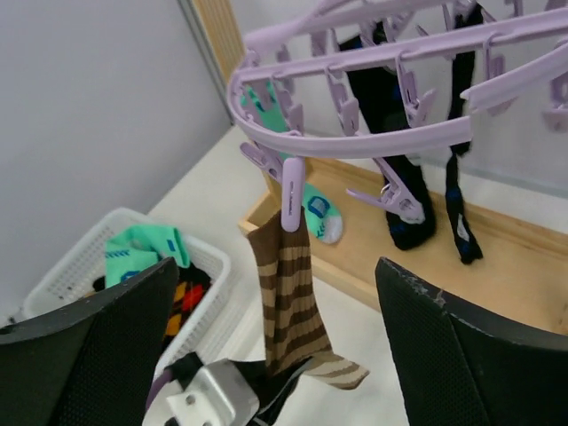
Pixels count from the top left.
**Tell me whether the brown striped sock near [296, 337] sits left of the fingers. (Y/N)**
N

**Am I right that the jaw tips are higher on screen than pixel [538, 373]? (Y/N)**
Y

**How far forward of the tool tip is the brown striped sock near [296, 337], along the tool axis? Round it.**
4 centimeters

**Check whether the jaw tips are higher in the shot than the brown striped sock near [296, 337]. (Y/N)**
Y

